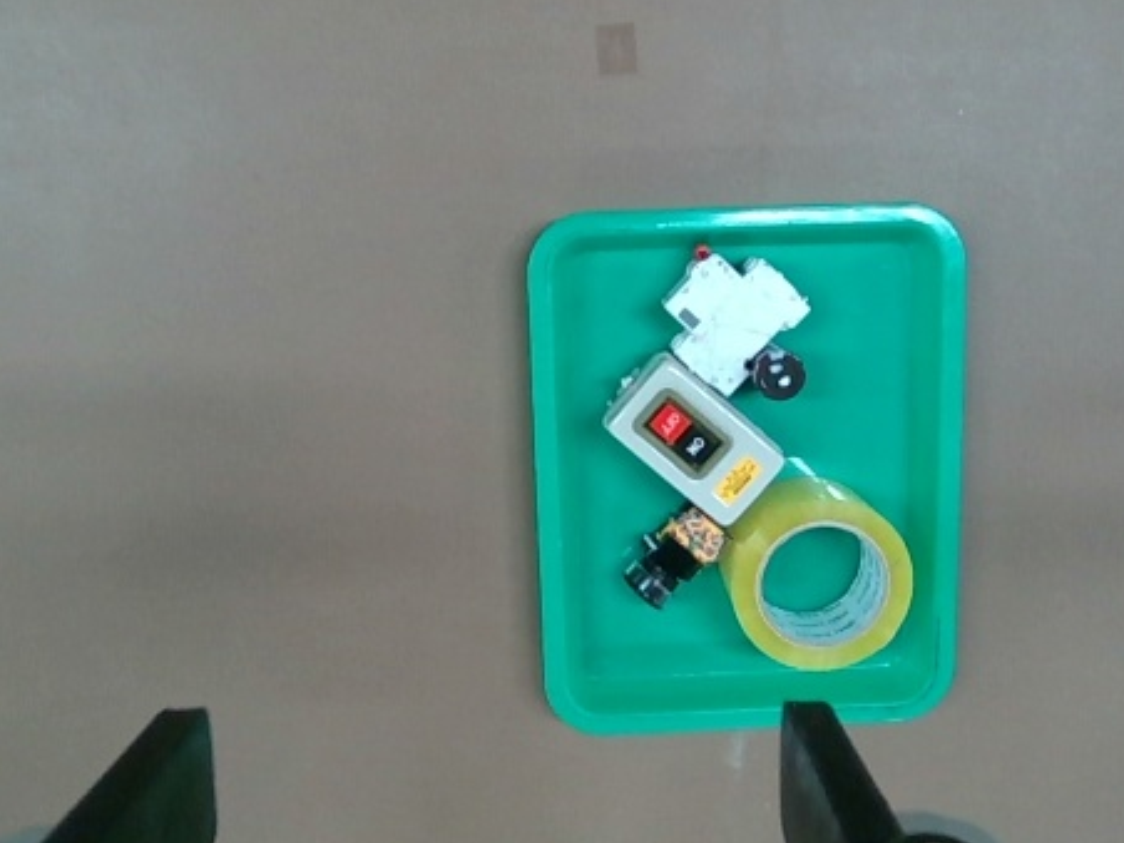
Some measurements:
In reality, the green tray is 267mm wide.
